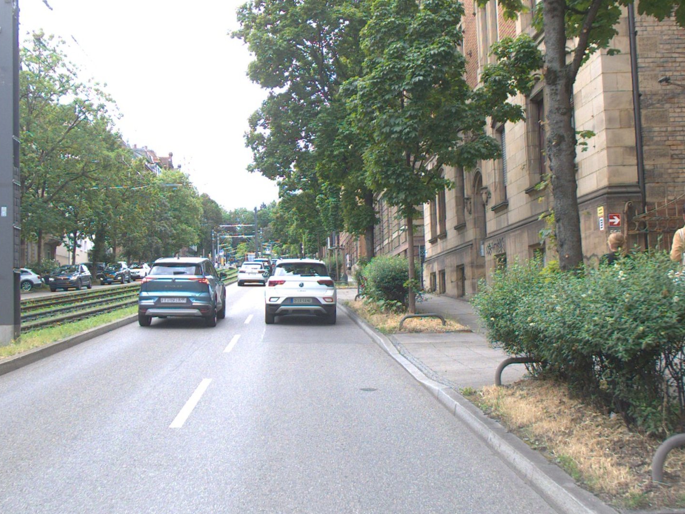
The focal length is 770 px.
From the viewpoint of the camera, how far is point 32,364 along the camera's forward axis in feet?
36.8

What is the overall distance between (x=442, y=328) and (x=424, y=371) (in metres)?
4.27

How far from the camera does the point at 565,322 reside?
571 centimetres

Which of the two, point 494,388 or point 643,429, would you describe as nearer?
point 643,429

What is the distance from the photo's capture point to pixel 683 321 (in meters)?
4.34

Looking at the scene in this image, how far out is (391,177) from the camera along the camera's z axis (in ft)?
51.5

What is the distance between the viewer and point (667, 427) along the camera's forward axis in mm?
5105

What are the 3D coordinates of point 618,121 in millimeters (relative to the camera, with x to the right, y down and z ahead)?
(4688, -2190, 13363)

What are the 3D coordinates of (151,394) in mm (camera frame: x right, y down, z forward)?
(-2274, 1557, 9154)

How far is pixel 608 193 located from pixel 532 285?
6437 mm

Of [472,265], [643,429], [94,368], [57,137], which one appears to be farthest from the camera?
[57,137]

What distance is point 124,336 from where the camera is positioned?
1589 cm

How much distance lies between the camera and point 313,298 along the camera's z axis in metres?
18.1

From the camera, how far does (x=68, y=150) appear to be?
46985 mm

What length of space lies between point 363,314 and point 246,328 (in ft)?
10.1

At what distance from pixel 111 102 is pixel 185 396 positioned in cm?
3981

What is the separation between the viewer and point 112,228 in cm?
7390

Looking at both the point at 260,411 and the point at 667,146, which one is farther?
the point at 667,146

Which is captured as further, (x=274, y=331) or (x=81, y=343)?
(x=274, y=331)

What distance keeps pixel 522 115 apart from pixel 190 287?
26.0 feet

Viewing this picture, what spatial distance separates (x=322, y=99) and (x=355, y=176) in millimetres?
4036

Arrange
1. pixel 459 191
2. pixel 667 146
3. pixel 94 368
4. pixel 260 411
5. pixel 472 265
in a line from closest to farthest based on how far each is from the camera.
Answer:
pixel 260 411, pixel 94 368, pixel 667 146, pixel 472 265, pixel 459 191

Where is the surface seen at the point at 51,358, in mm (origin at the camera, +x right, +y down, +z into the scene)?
(-4611, 1532, 12092)
